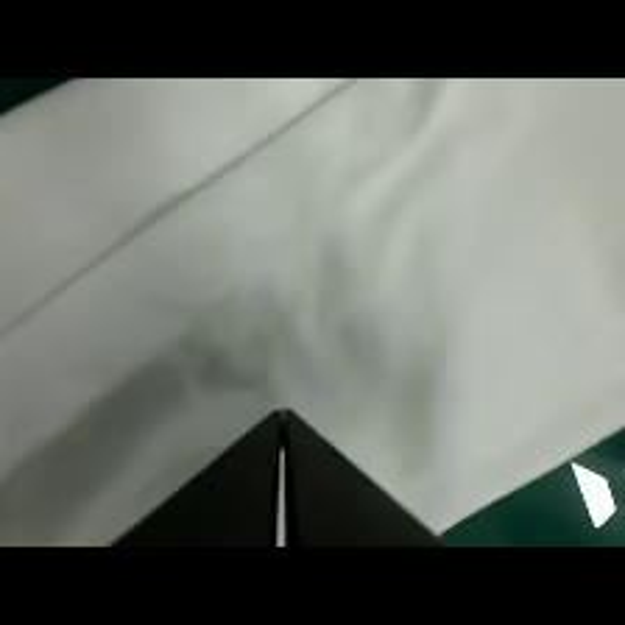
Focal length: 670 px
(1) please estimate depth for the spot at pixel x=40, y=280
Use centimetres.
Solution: 15.4 centimetres
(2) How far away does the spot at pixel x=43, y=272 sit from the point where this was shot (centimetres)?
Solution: 15.4 centimetres
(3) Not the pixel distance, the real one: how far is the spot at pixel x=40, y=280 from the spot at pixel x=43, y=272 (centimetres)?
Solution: 0.2 centimetres
